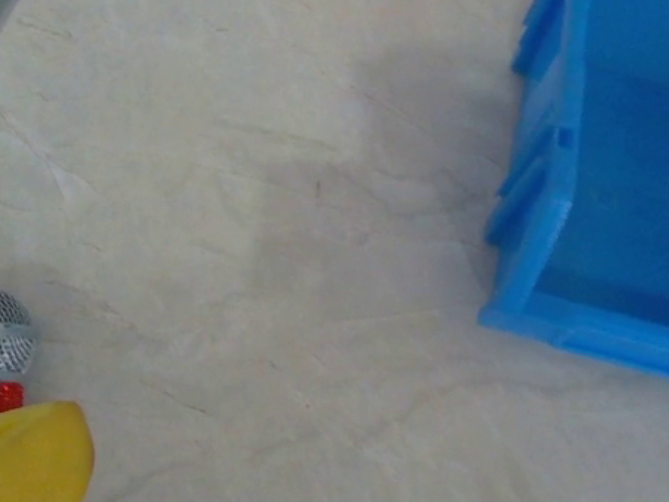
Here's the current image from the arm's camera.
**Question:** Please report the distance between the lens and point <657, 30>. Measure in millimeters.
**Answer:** 365 mm

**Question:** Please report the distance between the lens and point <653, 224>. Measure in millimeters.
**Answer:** 364 mm

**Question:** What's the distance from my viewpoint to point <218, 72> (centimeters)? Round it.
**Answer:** 38 cm

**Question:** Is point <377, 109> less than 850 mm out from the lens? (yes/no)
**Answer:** yes

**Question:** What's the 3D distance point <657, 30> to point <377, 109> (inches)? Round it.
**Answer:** 8 in

